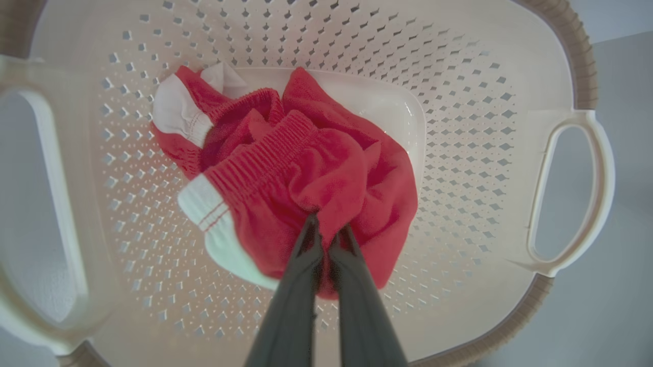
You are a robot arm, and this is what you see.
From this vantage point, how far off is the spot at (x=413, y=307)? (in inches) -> 7.5 inches
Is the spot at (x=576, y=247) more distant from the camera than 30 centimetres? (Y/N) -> N
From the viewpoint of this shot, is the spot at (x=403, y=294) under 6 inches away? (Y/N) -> N
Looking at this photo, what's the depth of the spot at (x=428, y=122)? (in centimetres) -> 20.7 centimetres
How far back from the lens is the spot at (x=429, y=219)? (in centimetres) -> 21.6 centimetres
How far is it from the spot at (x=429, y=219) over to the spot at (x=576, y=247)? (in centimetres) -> 9.7 centimetres
